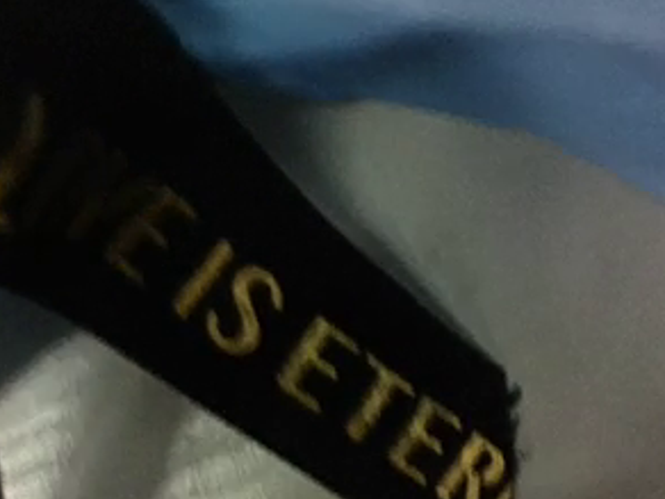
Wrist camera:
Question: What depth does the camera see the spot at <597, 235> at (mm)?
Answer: ~102 mm

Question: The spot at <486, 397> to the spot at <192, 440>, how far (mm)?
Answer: ~38 mm

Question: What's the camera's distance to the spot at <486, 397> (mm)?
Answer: ~98 mm

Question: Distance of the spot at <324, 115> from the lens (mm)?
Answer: ~102 mm

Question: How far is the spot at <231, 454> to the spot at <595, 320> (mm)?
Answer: ~51 mm

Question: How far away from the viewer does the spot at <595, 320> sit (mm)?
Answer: ~101 mm

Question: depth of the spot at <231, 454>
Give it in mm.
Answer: ~97 mm

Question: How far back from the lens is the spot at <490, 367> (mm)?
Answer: ~99 mm

